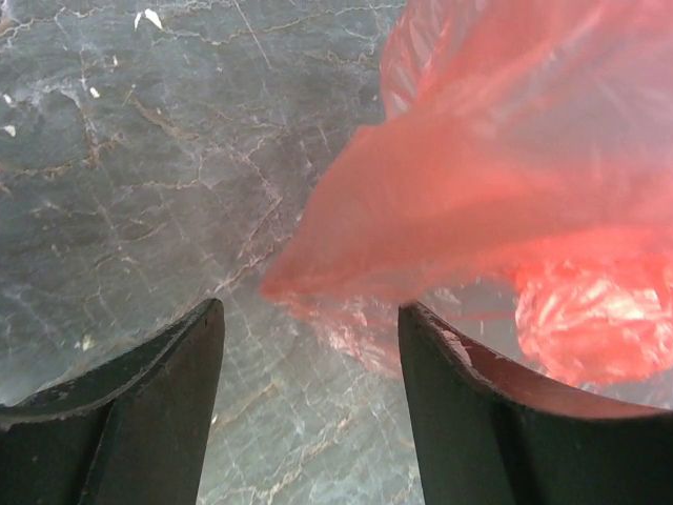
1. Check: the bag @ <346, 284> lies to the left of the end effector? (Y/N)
N.
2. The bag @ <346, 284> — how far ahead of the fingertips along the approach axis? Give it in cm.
Looks like 1.0 cm.
